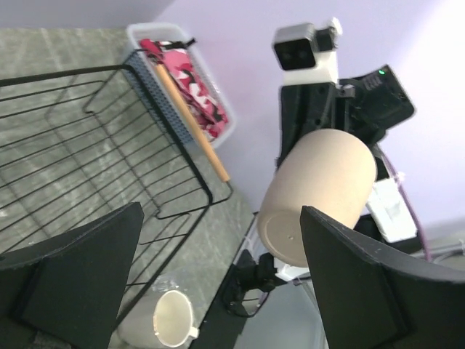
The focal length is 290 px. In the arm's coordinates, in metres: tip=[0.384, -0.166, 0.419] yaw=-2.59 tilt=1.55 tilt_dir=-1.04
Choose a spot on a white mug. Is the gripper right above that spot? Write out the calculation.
White mug: at (146, 331)
Going straight down, the gripper lands: left of the image
Offset right in the image ≈ 0.196 m
Offset up in the image ≈ -0.001 m
Image right, in the arm's axes = (cos(yaw), sin(yaw)) = (cos(-2.59), sin(-2.59)) = (-0.852, -0.524)
Image up, in the arm's axes = (-sin(yaw), cos(yaw)) = (0.524, -0.852)
Move = offset right × image right + offset up × image up = 0.196 × (-0.852, -0.524) + (-0.001) × (0.524, -0.852) = (-0.168, -0.102) m
New position = tip + move = (0.384, -0.166) + (-0.168, -0.102) = (0.216, -0.268) m
Distance to move = √((-0.168)² + (-0.102)²) = 0.197 m
Lined up (within 0.02 m)? 0.197 ≥ 0.02, so no
